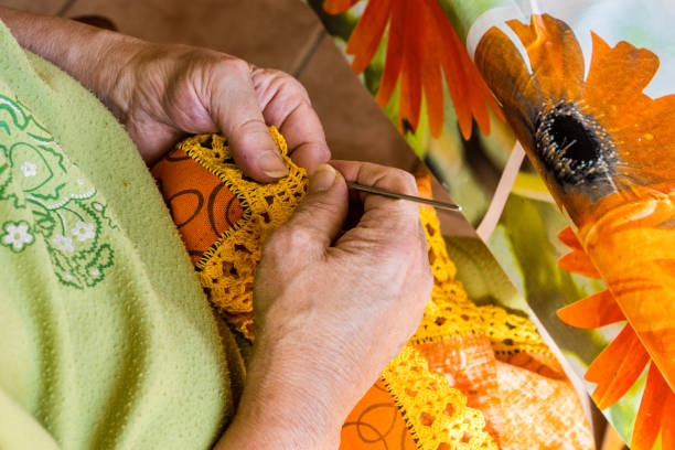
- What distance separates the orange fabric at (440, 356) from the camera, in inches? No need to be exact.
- 23 inches
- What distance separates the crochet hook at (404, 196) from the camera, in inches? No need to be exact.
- 20 inches
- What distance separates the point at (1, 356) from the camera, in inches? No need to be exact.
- 16 inches
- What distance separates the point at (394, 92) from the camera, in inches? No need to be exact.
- 27 inches
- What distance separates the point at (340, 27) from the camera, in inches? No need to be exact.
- 28 inches
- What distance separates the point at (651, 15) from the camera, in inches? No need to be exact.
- 21 inches
